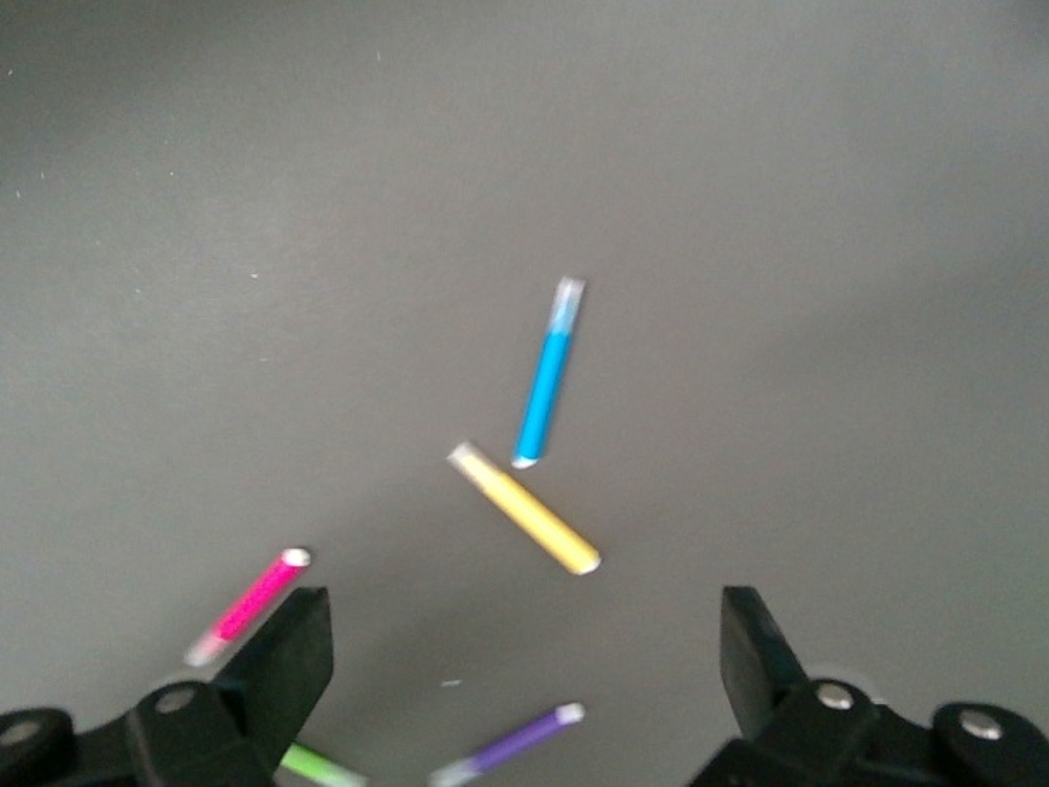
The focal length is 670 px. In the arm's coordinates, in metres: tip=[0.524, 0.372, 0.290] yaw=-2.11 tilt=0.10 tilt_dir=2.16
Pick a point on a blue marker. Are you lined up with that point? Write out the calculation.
Blue marker: pixel (546, 377)
Going straight down, the gripper lands at: (554, 375)
Gap right in the picture ~ -0.006 m
Gap up in the picture ~ -0.001 m
Picture right, in the arm's axes = (cos(yaw), sin(yaw)) = (cos(-2.11), sin(-2.11)) = (-0.513, -0.858)
Picture up, in the arm's axes = (-sin(yaw), cos(yaw)) = (0.858, -0.513)
Move = gap right * picture right + gap up * picture up = -0.006 * (-0.513, -0.858) + (-0.001) * (0.858, -0.513) = (0.002, 0.006) m
Goal = tip + move = (0.524, 0.372) + (0.002, 0.006) = (0.526, 0.378) m
Distance to move = sqrt(0.002**2 + 0.006**2) = 0.006 m
Lined up (within 0.02 m)? 0.006 < 0.02, so yes
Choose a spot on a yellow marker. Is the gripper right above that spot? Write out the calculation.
Yellow marker: pixel (525, 508)
Going straight down, the gripper lands at: (554, 375)
Gap right in the picture ~ -0.022 m
Gap up in the picture ~ -0.097 m
Picture right, in the arm's axes = (cos(yaw), sin(yaw)) = (cos(-2.11), sin(-2.11)) = (-0.513, -0.858)
Picture up, in the arm's axes = (-sin(yaw), cos(yaw)) = (0.858, -0.513)
Move = gap right * picture right + gap up * picture up = -0.022 * (-0.513, -0.858) + (-0.097) * (0.858, -0.513) = (-0.072, 0.069) m
Goal = tip + move = (0.524, 0.372) + (-0.072, 0.069) = (0.452, 0.441) m
Distance to move = sqrt((-0.072)**2 + 0.069**2) = 0.100 m
Lined up (within 0.02 m)? 0.100 >= 0.02, so no
